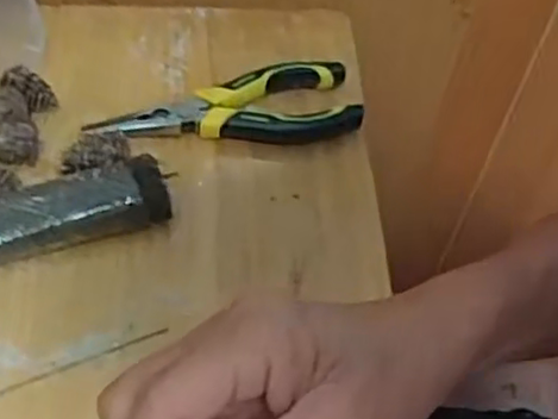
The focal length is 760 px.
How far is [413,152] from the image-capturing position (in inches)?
30.62

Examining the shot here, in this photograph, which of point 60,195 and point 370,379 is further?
point 60,195

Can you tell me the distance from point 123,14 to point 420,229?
1.539ft

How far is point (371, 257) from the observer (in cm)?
41.0

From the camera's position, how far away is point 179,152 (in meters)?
0.444

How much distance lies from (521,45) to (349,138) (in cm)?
29.8

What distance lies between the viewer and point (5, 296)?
381 mm

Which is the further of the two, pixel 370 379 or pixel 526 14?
pixel 526 14

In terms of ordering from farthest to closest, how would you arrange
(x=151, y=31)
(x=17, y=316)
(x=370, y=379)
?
1. (x=151, y=31)
2. (x=17, y=316)
3. (x=370, y=379)

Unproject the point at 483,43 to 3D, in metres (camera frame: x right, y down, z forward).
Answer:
(0.174, -0.142, 0.658)

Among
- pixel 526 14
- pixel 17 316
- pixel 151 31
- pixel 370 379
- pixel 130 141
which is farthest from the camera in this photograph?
pixel 526 14

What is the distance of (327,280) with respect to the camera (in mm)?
401

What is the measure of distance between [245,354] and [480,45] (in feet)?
1.619

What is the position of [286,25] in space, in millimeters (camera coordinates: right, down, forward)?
(5, -125, 521)

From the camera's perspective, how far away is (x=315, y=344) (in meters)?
0.242

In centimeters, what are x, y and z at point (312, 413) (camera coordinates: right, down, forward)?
(1.0, 6.3, 23.6)

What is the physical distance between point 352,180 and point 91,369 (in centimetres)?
17.9

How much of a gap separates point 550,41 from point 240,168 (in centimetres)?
34.9

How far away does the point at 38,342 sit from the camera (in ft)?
1.214

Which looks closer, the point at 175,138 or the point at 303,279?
the point at 303,279

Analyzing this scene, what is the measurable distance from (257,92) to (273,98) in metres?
0.015

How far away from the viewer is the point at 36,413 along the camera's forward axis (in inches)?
13.52

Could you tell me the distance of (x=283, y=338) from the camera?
0.242m
